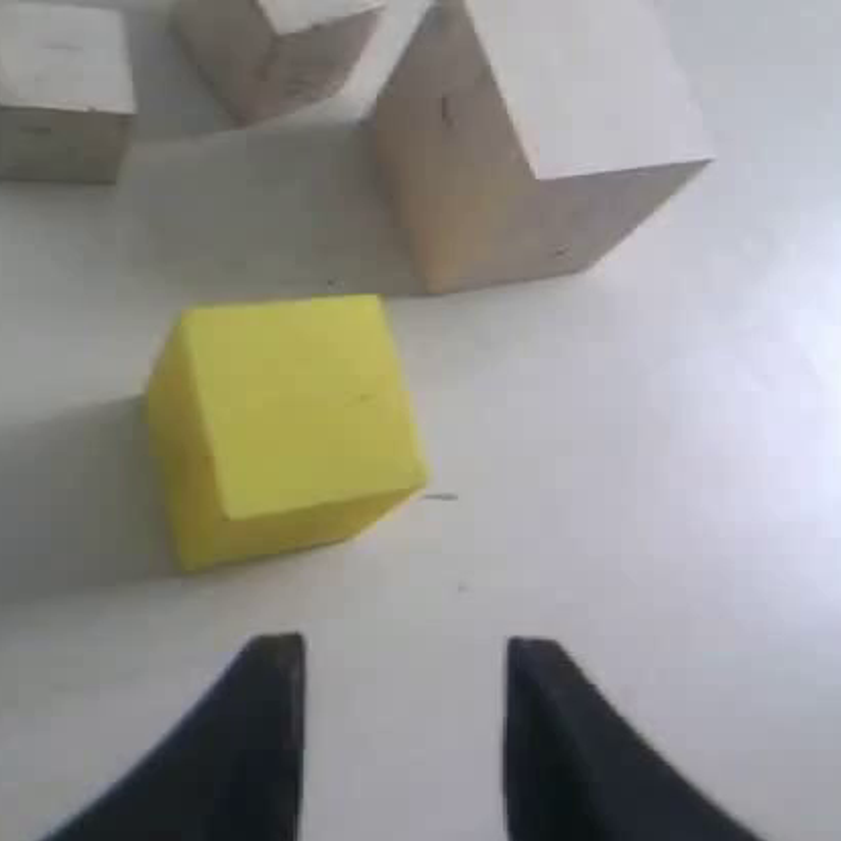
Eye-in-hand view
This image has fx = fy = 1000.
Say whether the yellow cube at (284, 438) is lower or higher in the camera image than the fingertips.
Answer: Higher.
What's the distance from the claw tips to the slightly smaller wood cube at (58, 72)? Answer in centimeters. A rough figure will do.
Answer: ~26 cm.
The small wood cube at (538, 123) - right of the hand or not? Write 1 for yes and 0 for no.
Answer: 1
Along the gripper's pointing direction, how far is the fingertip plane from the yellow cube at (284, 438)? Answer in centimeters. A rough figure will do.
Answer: ~15 cm.
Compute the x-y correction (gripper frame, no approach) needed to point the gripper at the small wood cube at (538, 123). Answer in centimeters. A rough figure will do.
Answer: Right: 4 cm; up: 6 cm.
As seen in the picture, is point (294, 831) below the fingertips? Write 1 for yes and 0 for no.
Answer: 1.
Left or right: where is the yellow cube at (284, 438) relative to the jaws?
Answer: Left.
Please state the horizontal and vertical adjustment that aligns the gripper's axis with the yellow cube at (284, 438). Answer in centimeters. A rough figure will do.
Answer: Left: 3 cm; down: 2 cm.
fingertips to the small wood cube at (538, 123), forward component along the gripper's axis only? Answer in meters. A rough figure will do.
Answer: ~0.23 m.
